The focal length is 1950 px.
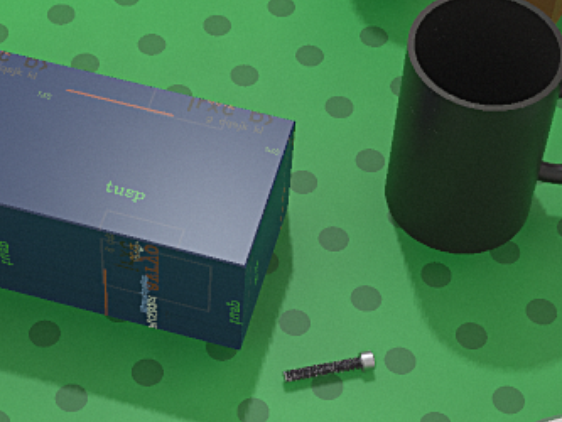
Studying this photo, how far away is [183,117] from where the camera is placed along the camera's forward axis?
0.902 metres

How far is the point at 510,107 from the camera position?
862 mm

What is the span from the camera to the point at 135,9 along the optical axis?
1.033m

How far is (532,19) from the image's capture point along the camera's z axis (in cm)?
90.1

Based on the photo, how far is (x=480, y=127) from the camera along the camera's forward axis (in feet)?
2.856
